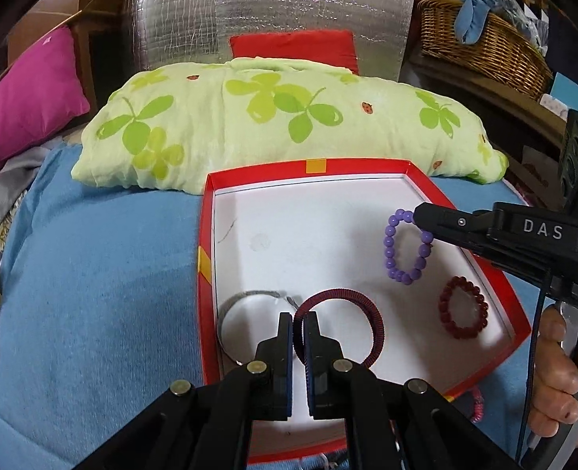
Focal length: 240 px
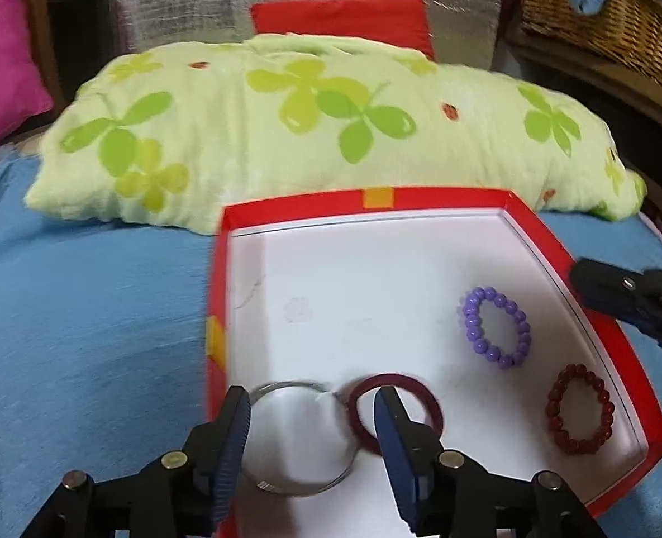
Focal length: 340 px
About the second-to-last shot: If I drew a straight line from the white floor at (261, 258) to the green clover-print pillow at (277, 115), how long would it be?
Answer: It comes to 0.182 meters.
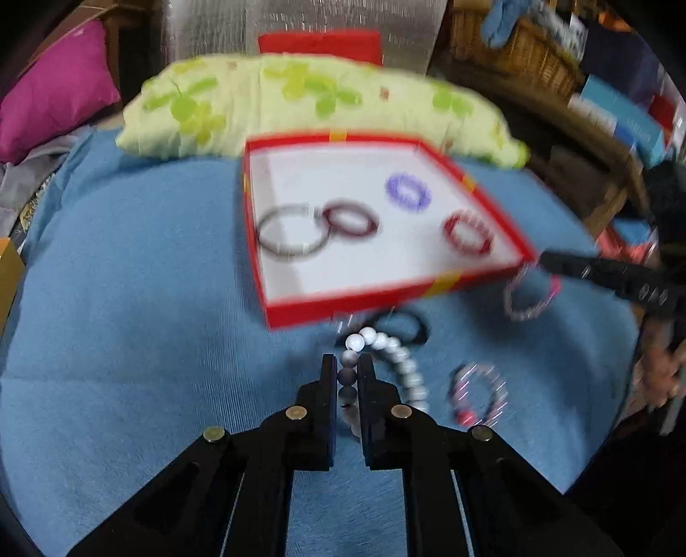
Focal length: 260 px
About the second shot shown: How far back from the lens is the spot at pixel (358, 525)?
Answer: The depth is 0.124 meters.
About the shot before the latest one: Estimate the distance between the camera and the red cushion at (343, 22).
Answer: I'd say 0.633 meters.
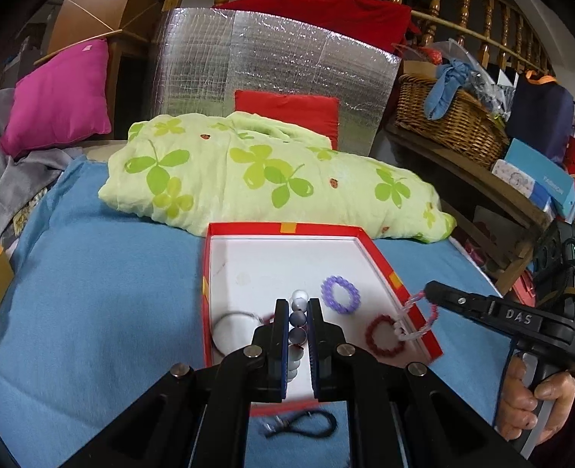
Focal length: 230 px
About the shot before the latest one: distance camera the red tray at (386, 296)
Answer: Estimated at 0.174 meters.
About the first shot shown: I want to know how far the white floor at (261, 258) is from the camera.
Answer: Maybe 0.207 meters.
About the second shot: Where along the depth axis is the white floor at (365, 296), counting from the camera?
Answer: Its depth is about 0.225 meters.
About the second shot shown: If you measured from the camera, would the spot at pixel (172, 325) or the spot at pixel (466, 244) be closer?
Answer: It's the spot at pixel (172, 325).
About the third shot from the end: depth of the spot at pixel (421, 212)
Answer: 0.293 meters or so.
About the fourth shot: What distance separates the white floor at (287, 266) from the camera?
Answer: I'd say 0.330 meters.
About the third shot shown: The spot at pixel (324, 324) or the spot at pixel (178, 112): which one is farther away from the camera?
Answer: My answer is the spot at pixel (178, 112).
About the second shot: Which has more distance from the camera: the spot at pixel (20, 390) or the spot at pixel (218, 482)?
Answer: Probably the spot at pixel (20, 390).
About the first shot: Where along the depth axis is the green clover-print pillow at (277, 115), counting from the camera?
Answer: It's 0.276 meters away.
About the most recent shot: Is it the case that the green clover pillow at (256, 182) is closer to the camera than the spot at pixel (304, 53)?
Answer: Yes
